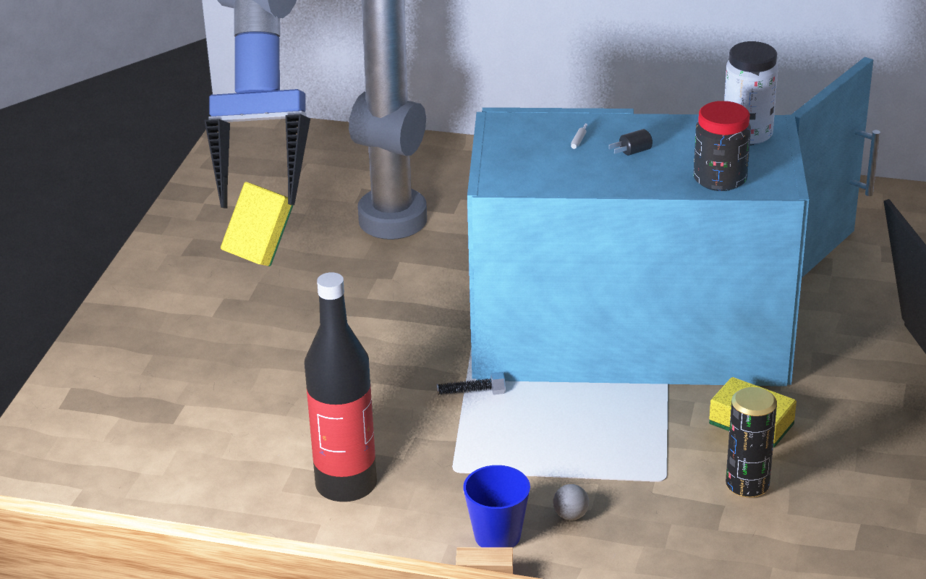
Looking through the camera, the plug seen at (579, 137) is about 2.39 meters away.
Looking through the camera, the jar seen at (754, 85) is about 2.33 meters away.
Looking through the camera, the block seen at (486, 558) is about 2.12 meters away.
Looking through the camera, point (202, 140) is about 3.00 meters away.
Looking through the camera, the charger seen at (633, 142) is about 2.36 meters away.
